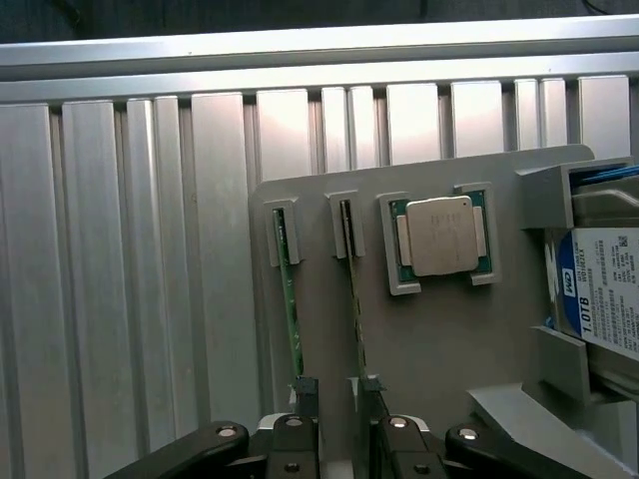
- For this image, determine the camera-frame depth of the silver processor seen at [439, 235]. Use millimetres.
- 221 mm.
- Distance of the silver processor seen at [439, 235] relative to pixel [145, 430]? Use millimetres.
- 215 mm.
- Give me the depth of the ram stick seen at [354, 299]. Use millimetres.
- 220 mm.
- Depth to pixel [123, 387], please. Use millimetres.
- 242 mm.
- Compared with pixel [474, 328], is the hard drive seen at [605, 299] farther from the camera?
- No.
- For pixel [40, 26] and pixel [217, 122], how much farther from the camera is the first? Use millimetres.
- 844 mm.
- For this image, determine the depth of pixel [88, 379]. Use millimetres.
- 241 mm.
